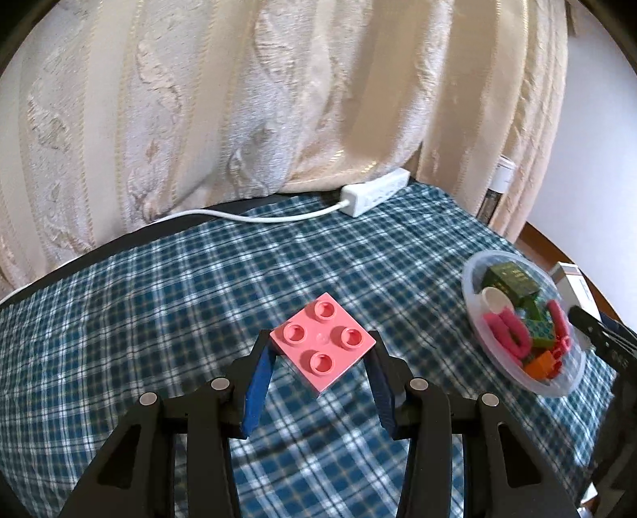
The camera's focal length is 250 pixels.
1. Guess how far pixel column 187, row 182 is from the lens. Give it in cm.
Approx. 30.0cm.
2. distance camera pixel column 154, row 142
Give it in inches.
Approx. 9.8in.
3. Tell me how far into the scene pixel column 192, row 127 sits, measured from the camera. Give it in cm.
Approx. 25.4cm.
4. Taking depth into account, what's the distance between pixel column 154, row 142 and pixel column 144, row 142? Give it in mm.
Approx. 15mm.
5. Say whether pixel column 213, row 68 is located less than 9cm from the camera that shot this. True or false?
False.
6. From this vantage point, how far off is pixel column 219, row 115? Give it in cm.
Approx. 23.6cm.
